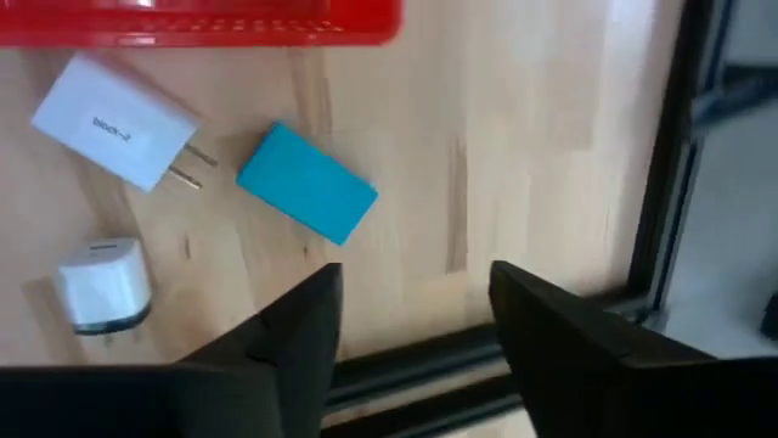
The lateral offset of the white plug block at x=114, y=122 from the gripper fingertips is 119mm to the left.
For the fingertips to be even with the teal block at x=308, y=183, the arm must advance 94mm.
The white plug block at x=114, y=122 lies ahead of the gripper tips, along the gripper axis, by 62mm.
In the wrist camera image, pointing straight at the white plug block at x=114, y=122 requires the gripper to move up.
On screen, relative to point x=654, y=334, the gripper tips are higher.
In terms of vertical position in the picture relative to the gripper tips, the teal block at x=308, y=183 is further up.
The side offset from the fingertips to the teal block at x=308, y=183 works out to 50mm to the left.
